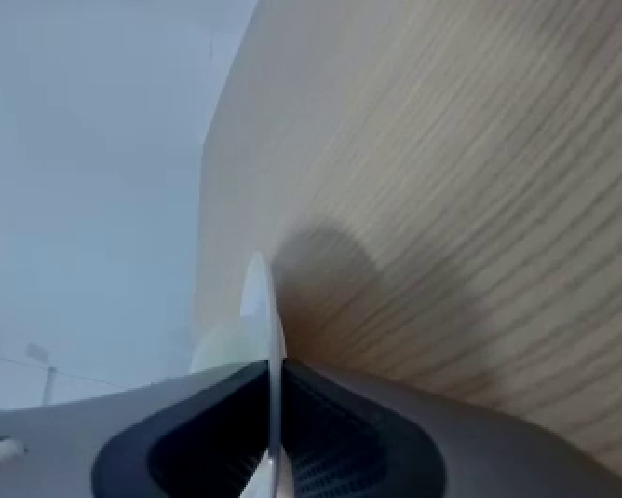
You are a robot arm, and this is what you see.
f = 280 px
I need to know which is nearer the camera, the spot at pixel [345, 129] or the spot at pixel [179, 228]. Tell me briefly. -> the spot at pixel [345, 129]
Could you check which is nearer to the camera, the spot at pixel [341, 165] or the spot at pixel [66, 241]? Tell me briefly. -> The spot at pixel [341, 165], by the look of it.
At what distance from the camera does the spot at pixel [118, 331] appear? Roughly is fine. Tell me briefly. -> It's about 122 cm away.
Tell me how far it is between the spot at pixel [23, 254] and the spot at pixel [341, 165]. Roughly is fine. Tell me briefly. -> Approximately 123 cm.
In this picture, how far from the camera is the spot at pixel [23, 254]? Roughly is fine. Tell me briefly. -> Depth: 74 cm.
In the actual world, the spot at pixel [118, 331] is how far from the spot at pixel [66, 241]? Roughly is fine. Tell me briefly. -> About 65 cm.
